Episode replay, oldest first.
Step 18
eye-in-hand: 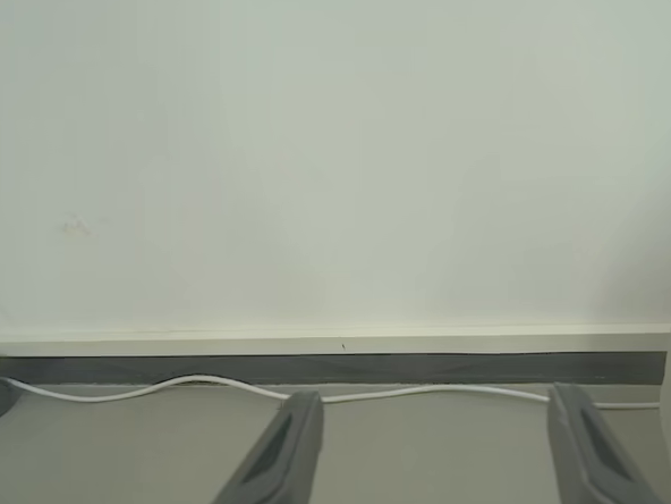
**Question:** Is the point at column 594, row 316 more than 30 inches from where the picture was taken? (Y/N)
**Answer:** N

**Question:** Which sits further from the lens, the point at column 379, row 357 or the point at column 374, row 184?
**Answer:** the point at column 379, row 357

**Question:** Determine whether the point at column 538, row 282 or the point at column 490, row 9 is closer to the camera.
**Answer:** the point at column 490, row 9

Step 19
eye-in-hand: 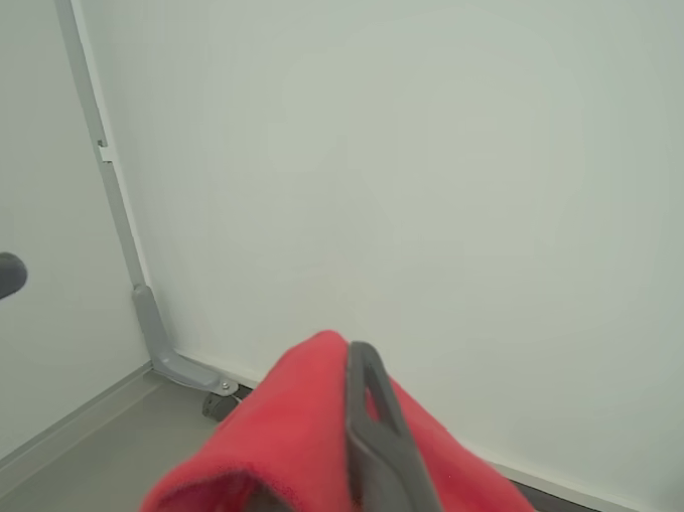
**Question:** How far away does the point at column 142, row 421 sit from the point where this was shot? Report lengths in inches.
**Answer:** about 37.0 inches

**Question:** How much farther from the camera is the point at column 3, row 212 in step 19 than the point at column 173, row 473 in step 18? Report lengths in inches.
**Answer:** 5.9 inches

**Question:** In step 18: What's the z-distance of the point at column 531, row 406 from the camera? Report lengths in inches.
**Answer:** about 21.6 inches

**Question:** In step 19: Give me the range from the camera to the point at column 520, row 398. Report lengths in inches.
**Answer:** about 26.5 inches

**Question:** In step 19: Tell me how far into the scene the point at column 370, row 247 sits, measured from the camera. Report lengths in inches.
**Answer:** about 27.6 inches

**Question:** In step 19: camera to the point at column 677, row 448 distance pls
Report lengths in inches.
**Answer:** about 23.1 inches

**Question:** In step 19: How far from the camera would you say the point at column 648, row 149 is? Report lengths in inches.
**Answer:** about 19.5 inches

